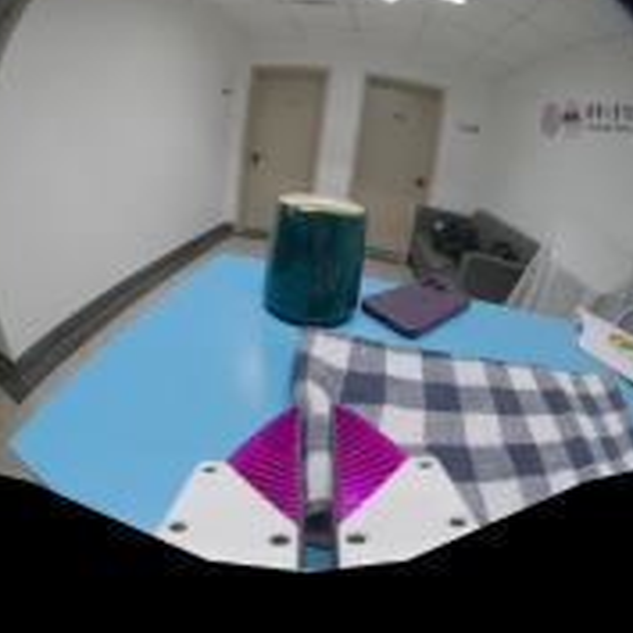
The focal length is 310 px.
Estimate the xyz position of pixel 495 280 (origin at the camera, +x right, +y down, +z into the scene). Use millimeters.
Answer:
(1024, -183, 1574)

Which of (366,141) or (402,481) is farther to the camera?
(366,141)

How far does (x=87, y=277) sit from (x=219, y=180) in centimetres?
215.6

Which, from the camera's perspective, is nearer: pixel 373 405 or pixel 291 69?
pixel 373 405

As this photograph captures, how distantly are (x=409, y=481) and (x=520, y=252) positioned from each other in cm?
251.8

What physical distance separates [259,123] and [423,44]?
7.220 ft

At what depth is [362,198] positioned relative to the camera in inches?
136.63

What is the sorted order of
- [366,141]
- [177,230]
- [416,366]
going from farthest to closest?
[366,141] > [177,230] > [416,366]

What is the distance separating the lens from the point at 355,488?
9.0cm

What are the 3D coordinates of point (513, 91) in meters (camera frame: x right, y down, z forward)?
(2.180, -2.353, 2.158)

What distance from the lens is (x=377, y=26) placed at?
6.636 feet

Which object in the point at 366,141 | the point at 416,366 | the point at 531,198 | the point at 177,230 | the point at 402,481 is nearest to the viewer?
the point at 402,481

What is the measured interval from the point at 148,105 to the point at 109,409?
244.6 cm

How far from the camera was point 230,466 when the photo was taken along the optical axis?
100mm

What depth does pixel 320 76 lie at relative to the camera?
289.4 cm

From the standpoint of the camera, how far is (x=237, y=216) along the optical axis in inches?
141.01

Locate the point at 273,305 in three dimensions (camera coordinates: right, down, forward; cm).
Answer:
(-4.5, -1.1, 32.5)

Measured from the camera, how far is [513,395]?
0.742ft

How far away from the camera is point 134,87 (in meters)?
1.417

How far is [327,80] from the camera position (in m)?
2.819

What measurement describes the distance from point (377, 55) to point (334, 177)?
164.1cm

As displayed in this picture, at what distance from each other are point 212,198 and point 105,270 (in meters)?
1.753

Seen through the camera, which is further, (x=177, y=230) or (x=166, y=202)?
(x=177, y=230)
